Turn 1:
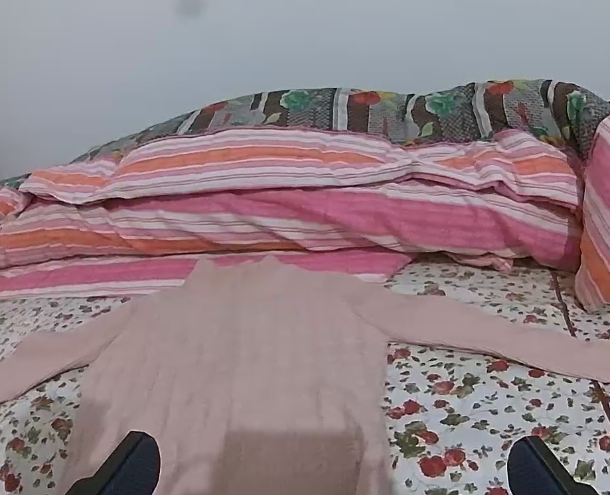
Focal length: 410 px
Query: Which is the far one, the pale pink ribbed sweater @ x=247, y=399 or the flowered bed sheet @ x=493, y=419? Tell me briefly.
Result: I'd go with the pale pink ribbed sweater.
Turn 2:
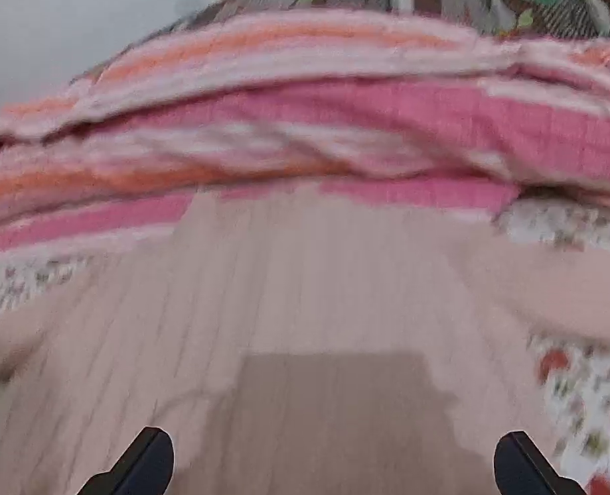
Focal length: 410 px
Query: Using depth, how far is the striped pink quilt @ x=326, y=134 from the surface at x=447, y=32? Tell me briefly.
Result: Estimated: 20.4 cm.
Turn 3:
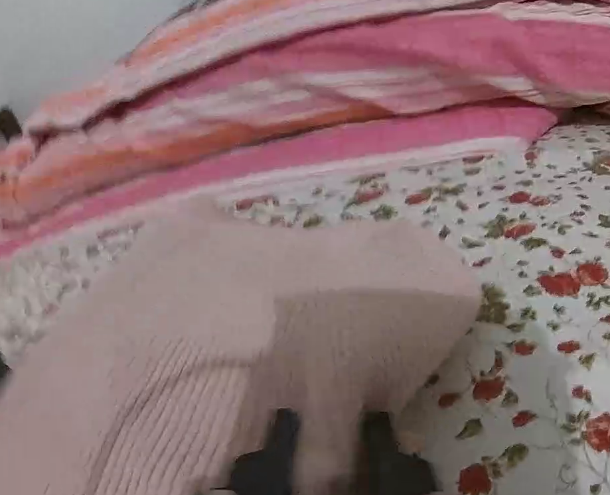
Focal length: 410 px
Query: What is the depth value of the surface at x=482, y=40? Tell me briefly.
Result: Maybe 32.7 cm.
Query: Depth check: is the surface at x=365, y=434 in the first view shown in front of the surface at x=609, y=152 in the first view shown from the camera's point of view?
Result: yep
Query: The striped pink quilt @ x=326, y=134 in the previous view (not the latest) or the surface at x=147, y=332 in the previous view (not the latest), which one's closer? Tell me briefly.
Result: The surface at x=147, y=332 in the previous view (not the latest).
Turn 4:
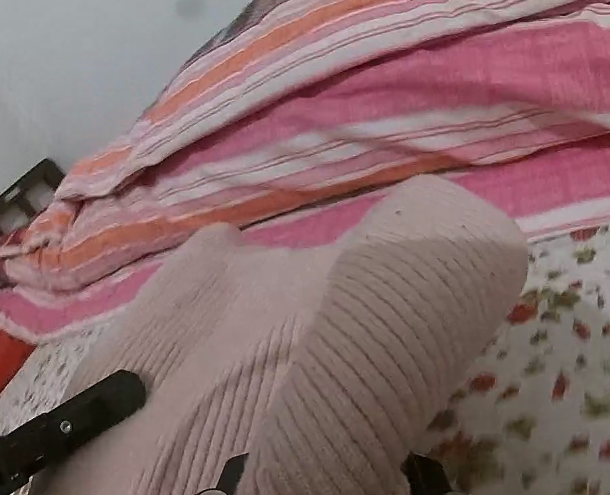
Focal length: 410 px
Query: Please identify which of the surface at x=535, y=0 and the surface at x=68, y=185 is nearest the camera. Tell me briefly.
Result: Going with the surface at x=535, y=0.
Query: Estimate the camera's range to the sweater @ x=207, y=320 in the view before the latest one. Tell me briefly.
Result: It's roughly 17.6 cm from the lens.
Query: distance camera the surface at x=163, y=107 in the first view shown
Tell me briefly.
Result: Depth: 90.6 cm.
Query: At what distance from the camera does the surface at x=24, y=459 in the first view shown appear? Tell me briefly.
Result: Maybe 32.7 cm.
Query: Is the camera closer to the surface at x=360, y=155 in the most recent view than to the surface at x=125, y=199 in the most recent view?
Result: yep
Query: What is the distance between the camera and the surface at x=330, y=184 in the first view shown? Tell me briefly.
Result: Looks like 65.1 cm.
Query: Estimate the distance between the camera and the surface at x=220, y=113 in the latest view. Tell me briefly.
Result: 38.1 cm.
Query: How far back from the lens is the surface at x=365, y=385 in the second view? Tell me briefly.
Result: Approximately 20.4 cm.
